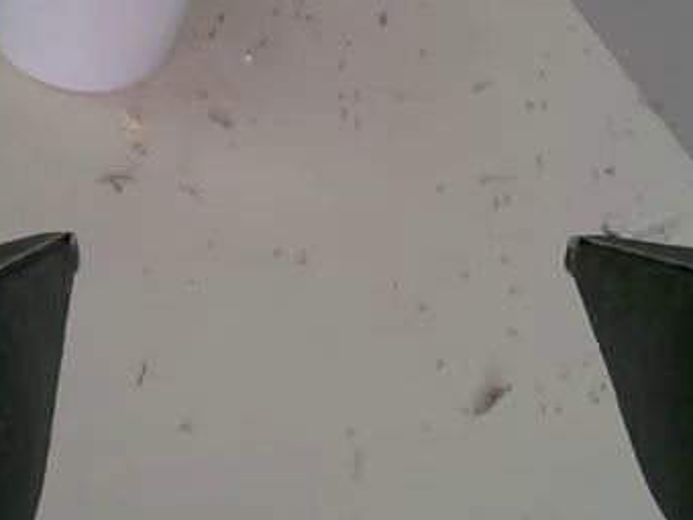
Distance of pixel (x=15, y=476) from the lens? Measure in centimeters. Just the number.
8
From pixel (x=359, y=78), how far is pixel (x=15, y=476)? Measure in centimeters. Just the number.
30
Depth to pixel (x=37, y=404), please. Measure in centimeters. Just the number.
9
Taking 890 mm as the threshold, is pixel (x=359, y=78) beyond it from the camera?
No
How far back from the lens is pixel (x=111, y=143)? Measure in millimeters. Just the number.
300
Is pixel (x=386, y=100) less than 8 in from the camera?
No
